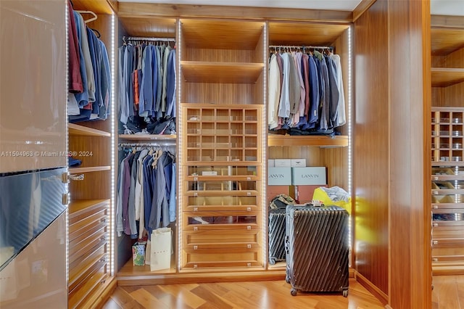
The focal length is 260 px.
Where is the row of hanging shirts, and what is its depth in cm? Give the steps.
Position in the image: (86, 70)
Edge pixels: (82, 11), (90, 118)
Size in pixels = √((90 − 82)² + (118 − 11)²) = 107 px
Actual size ≈ 74.4 cm
Depth = focal length × actual size ÷ size in pixels = 260 × 74.4 ÷ 107 = 180.8 cm
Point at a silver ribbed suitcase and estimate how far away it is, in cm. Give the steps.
Position in the image: (317, 249)
Edge pixels: (314, 206), (320, 291)
Size in pixels = √((320 − 314)² + (291 − 206)²) = 85 px
Actual size ≈ 69.4 cm
Depth = focal length × actual size ÷ size in pixels = 260 × 69.4 ÷ 85 = 212.3 cm
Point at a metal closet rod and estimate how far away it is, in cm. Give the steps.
Position in the image: (299, 46)
Edge pixels: (269, 46), (333, 47)
Size in pixels = √((333 − 269)² + (47 − 46)²) = 64 px
Actual size ≈ 65.0 cm
Depth = focal length × actual size ÷ size in pixels = 260 × 65.0 ÷ 64 = 264.1 cm
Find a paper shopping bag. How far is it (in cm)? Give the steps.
Position in the image: (160, 249)
Edge pixels: (158, 270), (162, 228)
Size in pixels = √((162 − 158)² + (270 − 228)²) = 42 px
Actual size ≈ 38.2 cm
Depth = focal length × actual size ÷ size in pixels = 260 × 38.2 ÷ 42 = 236.5 cm
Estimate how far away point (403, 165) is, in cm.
184.1
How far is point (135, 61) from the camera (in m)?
2.42
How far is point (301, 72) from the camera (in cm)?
244.4
